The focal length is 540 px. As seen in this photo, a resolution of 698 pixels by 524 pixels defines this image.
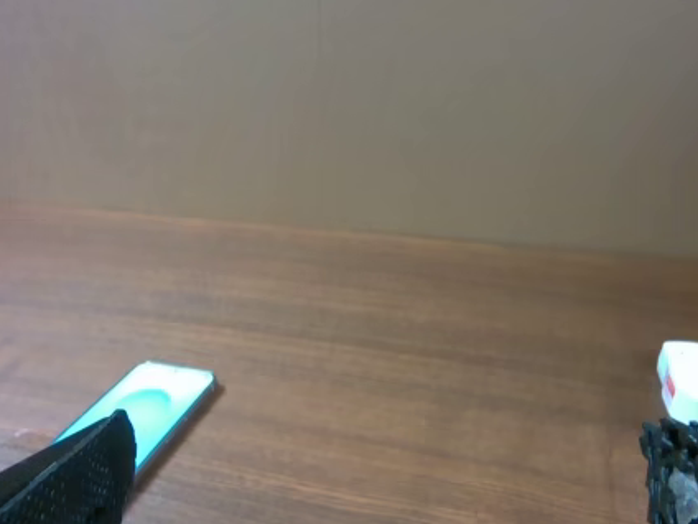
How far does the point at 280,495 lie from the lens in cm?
31.5

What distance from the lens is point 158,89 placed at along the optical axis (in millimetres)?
655

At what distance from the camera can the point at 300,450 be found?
34.6cm

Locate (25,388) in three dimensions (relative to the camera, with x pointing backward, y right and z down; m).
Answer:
(-0.415, -0.237, 0.093)

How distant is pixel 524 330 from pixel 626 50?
29.4 cm

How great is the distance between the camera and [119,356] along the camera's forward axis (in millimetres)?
446

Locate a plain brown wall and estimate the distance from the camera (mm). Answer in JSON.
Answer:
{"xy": [399, 86], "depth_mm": 572}

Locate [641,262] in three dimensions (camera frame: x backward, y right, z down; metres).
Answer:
(-0.556, 0.319, 0.001)

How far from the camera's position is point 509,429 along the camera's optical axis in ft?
1.152

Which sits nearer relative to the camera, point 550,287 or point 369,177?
point 550,287

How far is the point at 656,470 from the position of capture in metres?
0.090

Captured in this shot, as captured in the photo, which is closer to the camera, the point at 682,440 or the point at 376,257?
the point at 682,440

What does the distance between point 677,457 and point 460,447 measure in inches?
10.67

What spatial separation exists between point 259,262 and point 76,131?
0.331 meters

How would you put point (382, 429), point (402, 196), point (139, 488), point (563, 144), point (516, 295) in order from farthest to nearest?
point (402, 196), point (563, 144), point (516, 295), point (382, 429), point (139, 488)

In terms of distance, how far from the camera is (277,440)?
13.94 inches

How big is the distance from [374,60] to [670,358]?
405 millimetres

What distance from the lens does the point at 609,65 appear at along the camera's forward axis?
504 mm
